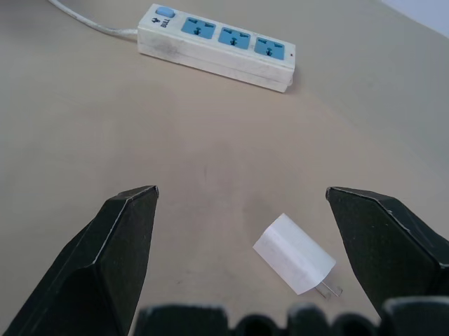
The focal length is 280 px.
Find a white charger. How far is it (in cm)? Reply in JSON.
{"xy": [295, 254], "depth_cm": 18.8}
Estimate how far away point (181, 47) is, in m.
0.30
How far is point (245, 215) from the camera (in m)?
0.23
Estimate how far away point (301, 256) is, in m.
0.19
